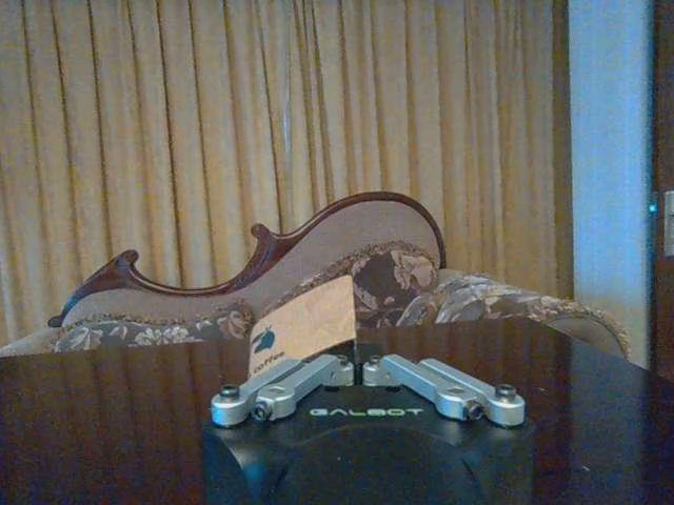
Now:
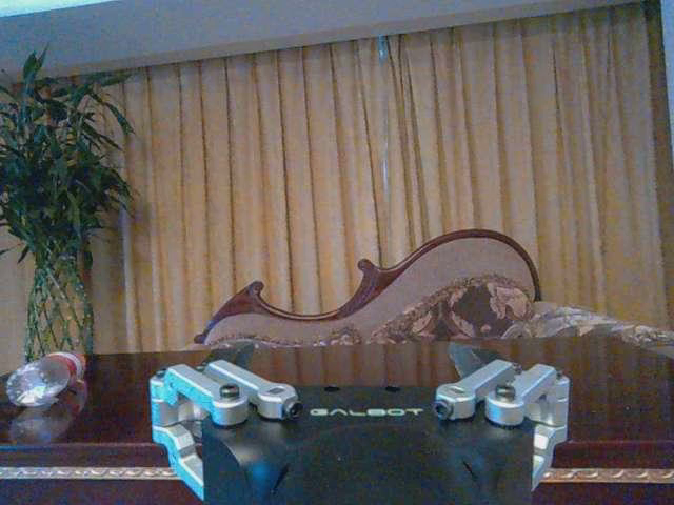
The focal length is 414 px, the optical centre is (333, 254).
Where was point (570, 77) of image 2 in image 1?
[479, 34]
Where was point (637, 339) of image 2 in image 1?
[544, 312]
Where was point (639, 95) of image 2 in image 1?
[542, 60]
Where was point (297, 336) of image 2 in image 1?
[177, 314]
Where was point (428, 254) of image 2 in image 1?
[330, 218]
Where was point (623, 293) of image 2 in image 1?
[520, 258]
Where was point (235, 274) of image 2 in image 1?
[109, 241]
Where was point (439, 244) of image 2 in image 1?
[343, 208]
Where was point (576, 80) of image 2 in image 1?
[485, 38]
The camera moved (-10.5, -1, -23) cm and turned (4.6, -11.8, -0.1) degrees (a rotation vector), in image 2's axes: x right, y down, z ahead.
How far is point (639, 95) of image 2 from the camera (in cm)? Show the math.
Same point in image 1: (542, 60)
Lens distortion: small
Without the rotation = (542, 60) rotated by (-4.6, 11.8, 0.1) degrees = (653, 76)
Disparity in y = 76 - 95 = -19 px
Pixels from centre = 76 - 254 = -178 px
Depth = (focal length * move down - pixels from centre * move ahead) / disparity = (414 * (-1) - (-178) * (-23)) / (-19) = (-414 - 4094) / (-19) = -4508 / (-19) = 237.3 cm
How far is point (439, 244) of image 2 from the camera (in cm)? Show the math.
Same point in image 1: (343, 208)
Lens distortion: small
Without the rotation = (343, 208) rotated by (-4.6, 11.8, 0.1) degrees = (430, 241)
Disparity in x = 430 - 439 = -9 px, too small to triangulate
Estimated depth ~ 197.7 cm
